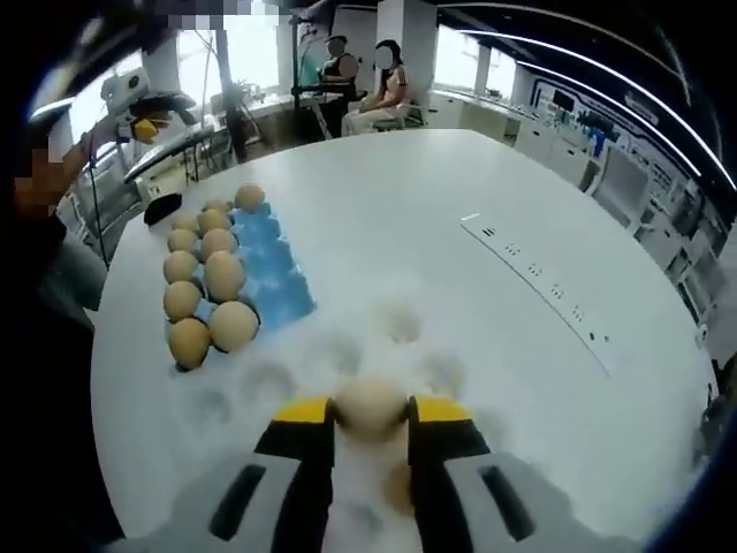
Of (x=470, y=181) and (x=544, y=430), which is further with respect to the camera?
(x=470, y=181)

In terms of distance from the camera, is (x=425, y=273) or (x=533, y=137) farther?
(x=533, y=137)

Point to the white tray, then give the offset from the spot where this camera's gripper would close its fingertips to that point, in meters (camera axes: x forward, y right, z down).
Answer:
(443,375), offset (0.025, 0.038, 0.007)

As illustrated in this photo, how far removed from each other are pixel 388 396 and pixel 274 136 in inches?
92.33

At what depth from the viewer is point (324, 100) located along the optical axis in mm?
1548

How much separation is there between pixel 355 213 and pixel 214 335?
234 mm

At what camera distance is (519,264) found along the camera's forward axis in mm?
268

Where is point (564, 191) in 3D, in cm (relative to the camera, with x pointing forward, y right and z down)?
(46.7, 52.6, -25.1)

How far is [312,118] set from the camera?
170.2 centimetres

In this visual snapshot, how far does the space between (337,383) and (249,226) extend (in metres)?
0.215

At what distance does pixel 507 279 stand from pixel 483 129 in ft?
10.641

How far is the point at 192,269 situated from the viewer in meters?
0.194

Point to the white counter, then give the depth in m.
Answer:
(380,219), 0.311 m

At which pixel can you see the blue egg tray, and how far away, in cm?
(271, 274), 21.6 cm

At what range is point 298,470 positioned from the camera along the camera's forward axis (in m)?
0.049

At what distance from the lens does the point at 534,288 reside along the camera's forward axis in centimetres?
24.2

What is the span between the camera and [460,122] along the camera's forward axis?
2.251 metres

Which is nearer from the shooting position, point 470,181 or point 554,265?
point 554,265

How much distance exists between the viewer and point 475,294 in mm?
234

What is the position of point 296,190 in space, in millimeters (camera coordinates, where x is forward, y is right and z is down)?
(363, -123, -153)
